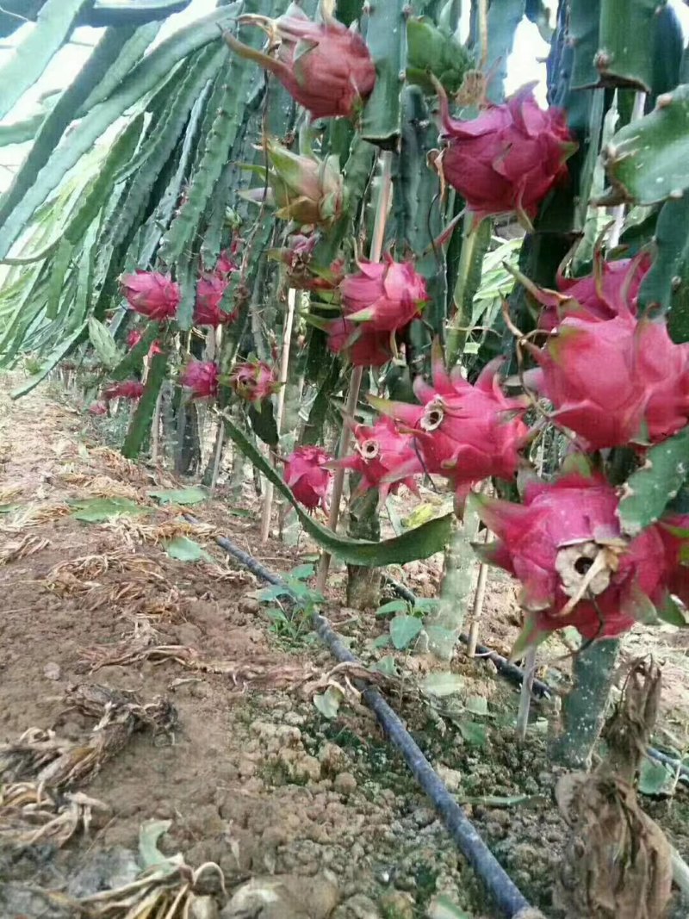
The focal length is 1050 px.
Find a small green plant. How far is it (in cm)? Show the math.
Pixel: (292, 605)
Endpoints: (287, 642), (298, 565)
Size in pixels = sqrt((298 - 287)**2 + (642 - 565)**2) = 78 px
Real size ~ 9.5 cm
Distance from the camera = focal length * real size / size in pixels = 1050 * 9.5 / 78 = 127.9 cm
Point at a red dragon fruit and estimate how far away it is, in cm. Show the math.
Pixel: (463, 425)
Endpoints: (369, 398), (518, 458)
Size in pixels = sqrt((518 - 369)**2 + (458 - 398)**2) = 161 px
Real size ~ 12.4 cm
Distance from the camera = focal length * real size / size in pixels = 1050 * 12.4 / 161 = 80.9 cm
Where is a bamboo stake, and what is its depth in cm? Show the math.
Pixel: (356, 370)
Endpoints: (319, 591), (389, 153)
Size in pixels = sqrt((389 - 319)**2 + (591 - 153)**2) = 444 px
Real size ~ 44.9 cm
Distance from the camera = focal length * real size / size in pixels = 1050 * 44.9 / 444 = 106.2 cm
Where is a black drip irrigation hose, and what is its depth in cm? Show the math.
Pixel: (482, 649)
Endpoints: (385, 578), (549, 698)
Size in pixels = sqrt((549 - 385)**2 + (698 - 578)**2) = 203 px
Real size ~ 25.2 cm
Distance from the camera = focal length * real size / size in pixels = 1050 * 25.2 / 203 = 130.3 cm
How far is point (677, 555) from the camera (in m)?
0.709
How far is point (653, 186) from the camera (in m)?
0.737
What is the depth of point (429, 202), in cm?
102.2
